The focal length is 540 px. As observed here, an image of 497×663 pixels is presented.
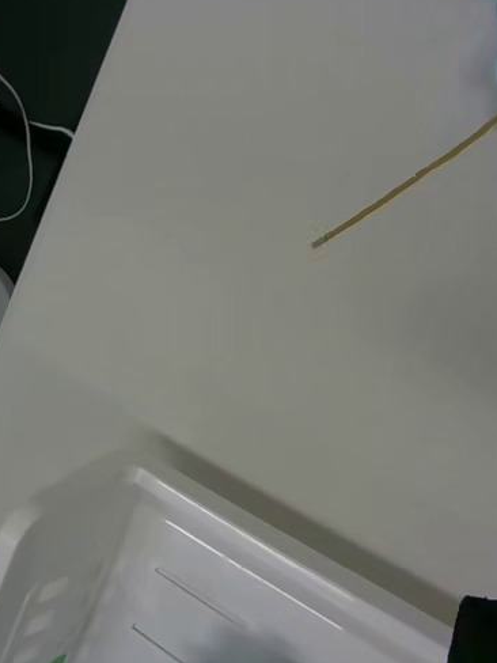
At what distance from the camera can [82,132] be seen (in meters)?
0.433

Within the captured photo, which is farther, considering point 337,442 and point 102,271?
point 102,271

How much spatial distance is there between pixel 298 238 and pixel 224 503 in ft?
0.602

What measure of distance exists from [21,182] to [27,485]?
1150 mm

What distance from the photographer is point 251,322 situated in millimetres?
373

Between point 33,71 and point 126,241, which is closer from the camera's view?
point 126,241

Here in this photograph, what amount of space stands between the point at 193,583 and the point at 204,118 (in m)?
0.334

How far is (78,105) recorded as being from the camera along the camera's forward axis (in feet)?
4.343

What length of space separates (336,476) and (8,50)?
5.010 feet

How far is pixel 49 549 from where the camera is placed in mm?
306

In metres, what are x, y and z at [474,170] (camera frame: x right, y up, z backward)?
(0.138, 0.099, -0.337)

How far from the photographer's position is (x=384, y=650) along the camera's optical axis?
316 mm

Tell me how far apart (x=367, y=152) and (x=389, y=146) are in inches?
0.55

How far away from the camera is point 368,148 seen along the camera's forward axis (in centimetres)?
35.9

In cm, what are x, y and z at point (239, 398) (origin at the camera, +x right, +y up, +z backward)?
(-0.6, -4.7, -37.2)

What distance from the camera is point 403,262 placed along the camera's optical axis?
0.345m

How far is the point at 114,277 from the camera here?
1.352 feet

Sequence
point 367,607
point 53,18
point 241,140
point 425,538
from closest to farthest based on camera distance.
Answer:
point 367,607 → point 425,538 → point 241,140 → point 53,18

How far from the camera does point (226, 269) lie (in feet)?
1.257

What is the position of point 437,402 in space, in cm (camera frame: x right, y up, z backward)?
(11.6, -4.4, -33.2)

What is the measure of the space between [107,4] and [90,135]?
112.9 centimetres

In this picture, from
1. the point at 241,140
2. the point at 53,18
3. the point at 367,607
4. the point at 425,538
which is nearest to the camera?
the point at 367,607
